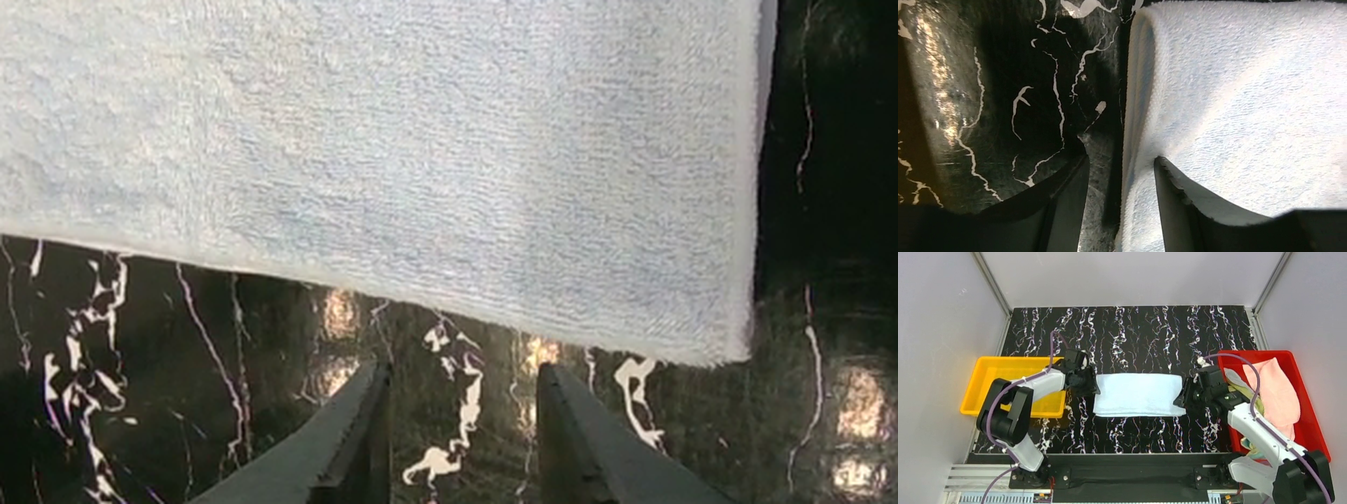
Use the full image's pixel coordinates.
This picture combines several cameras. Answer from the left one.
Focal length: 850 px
1. Forward distance along the gripper's axis, fingertips to the towel at <312, 8> in metres?
Roughly 0.117 m ahead of the tips.
2. Is the gripper pointing at the towel at <312, 8> tightly enough, meaning within 0.03 m? Answer yes or no.
No.
